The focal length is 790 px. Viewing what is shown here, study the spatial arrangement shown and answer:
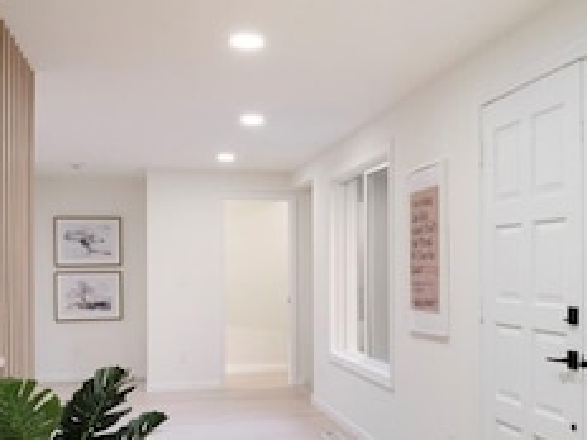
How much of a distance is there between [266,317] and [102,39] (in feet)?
24.1

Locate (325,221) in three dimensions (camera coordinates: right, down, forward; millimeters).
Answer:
(317, 19, 7120)

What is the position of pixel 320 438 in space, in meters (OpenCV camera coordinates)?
(0.22, 1.68, 6.03)

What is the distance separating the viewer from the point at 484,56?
147 inches

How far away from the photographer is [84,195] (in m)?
9.50

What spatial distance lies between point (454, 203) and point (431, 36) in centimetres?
90

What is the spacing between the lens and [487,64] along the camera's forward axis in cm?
370

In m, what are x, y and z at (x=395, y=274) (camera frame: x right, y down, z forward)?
(0.67, 0.35, 5.00)

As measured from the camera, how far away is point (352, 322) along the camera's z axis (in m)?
6.76

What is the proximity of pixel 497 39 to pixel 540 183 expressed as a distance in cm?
81

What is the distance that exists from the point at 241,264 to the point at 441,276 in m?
6.94

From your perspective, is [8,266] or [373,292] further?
[373,292]

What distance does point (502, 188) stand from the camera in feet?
11.4

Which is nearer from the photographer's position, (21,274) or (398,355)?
(21,274)

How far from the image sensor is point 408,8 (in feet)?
10.7

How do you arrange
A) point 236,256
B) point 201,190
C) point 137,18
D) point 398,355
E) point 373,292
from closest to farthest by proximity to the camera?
point 137,18, point 398,355, point 373,292, point 201,190, point 236,256

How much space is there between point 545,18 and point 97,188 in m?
7.13

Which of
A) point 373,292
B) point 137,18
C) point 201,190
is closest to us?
point 137,18

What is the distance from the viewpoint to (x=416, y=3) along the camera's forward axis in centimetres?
320

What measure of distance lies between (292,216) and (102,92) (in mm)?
3958

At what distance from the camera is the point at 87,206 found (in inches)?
373

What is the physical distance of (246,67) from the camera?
14.2ft

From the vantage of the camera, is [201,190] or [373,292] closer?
[373,292]
